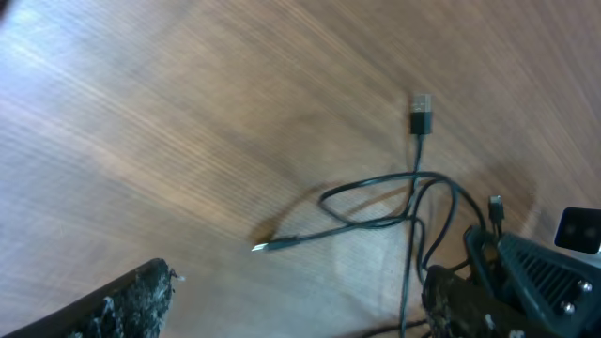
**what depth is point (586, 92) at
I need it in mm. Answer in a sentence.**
The depth of point (586, 92) is 315 millimeters.

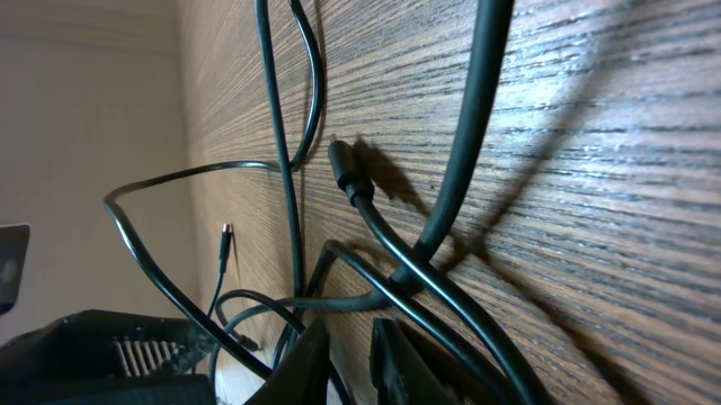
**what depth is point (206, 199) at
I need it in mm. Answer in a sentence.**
The depth of point (206, 199) is 425 millimeters.

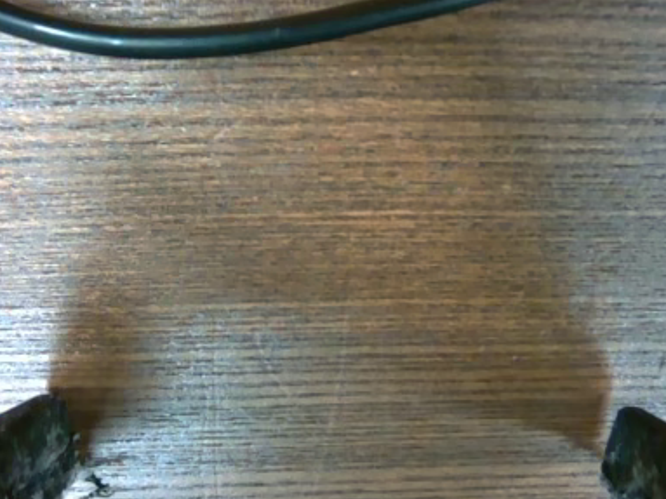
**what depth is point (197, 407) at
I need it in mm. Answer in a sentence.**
The depth of point (197, 407) is 99 millimeters.

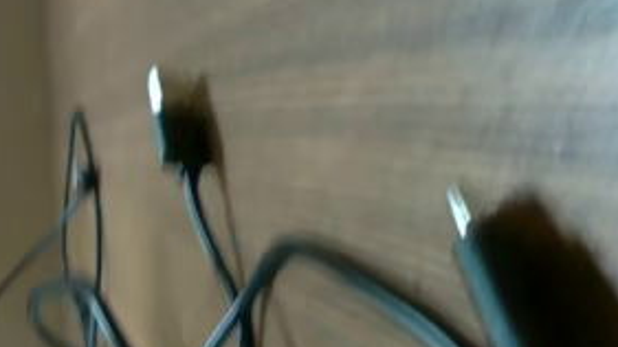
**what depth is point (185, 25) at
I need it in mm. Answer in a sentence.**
The depth of point (185, 25) is 207 millimeters.

